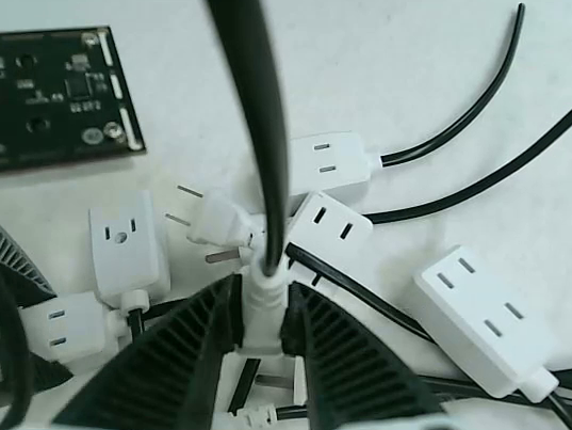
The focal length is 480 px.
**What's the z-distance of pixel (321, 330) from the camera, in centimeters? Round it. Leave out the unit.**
11

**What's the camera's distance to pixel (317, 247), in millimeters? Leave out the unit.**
194

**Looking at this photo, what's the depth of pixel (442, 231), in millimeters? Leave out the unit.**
212

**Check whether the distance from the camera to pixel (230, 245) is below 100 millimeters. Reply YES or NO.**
NO

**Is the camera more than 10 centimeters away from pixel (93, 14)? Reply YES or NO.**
YES

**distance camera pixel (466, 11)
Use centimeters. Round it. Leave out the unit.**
26

